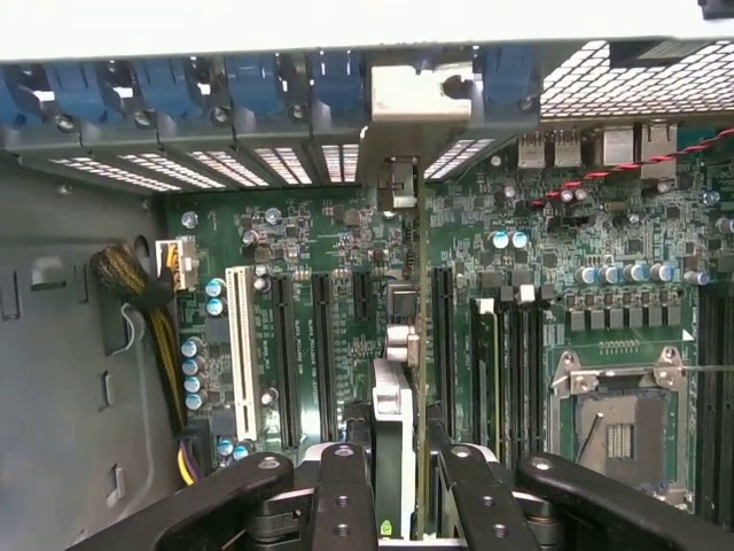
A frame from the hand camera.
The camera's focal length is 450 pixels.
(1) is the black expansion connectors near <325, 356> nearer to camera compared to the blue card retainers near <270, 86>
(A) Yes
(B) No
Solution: B
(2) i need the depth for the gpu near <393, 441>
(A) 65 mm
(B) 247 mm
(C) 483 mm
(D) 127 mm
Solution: D
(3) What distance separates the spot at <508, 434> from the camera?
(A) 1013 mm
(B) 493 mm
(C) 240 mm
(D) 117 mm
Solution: C
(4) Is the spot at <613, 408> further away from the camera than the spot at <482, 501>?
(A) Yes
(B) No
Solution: A
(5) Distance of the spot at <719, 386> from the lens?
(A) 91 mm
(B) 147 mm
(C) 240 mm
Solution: C
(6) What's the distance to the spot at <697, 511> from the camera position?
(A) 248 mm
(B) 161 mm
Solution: A
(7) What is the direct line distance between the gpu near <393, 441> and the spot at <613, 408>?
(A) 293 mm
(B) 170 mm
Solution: B
